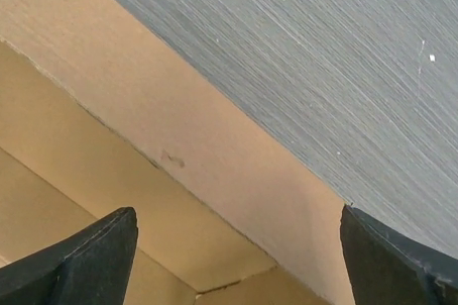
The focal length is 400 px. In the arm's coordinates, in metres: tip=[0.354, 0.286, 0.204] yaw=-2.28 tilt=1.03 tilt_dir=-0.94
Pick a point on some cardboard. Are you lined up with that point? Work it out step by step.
Cardboard: pixel (22, 168)
Going straight down, the gripper lands at: (234, 212)
Error right in the image: about -0.099 m
Error up in the image: about 0.031 m
Image right, in the arm's axes = (cos(yaw), sin(yaw)) = (cos(-2.28), sin(-2.28)) = (-0.651, -0.759)
Image up, in the arm's axes = (-sin(yaw), cos(yaw)) = (0.759, -0.651)
Move = error right * image right + error up * image up = -0.099 * (-0.651, -0.759) + 0.031 * (0.759, -0.651) = (0.088, 0.055) m
Target = tip + move = (0.354, 0.286) + (0.088, 0.055) = (0.442, 0.341) m
Length of the move = sqrt(0.088^2 + 0.055^2) = 0.104 m
Lined up (within 0.02 m)? 0.104 >= 0.02, so no
